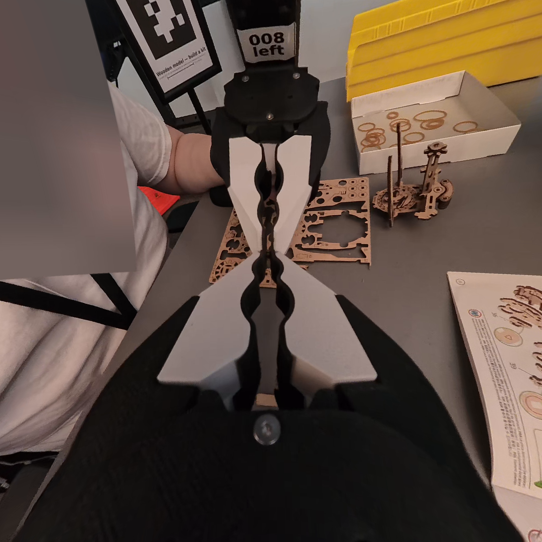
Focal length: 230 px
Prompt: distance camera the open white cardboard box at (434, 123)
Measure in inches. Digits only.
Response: 13.8

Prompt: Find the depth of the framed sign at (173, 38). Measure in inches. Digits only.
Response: 25.4

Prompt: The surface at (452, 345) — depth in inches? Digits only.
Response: 7.0

